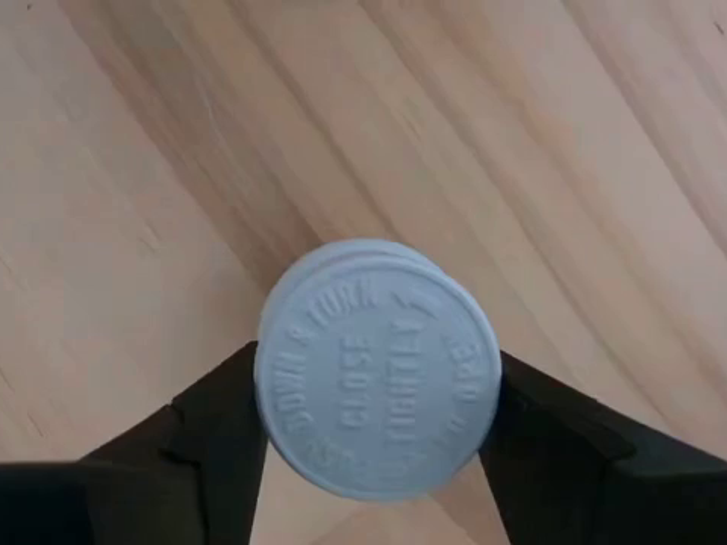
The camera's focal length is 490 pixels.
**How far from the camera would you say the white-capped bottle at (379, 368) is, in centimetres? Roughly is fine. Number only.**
8

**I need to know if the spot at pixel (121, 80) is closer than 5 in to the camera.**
No.

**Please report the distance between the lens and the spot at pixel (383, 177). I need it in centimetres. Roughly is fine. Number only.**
18

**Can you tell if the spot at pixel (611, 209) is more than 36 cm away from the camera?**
No.

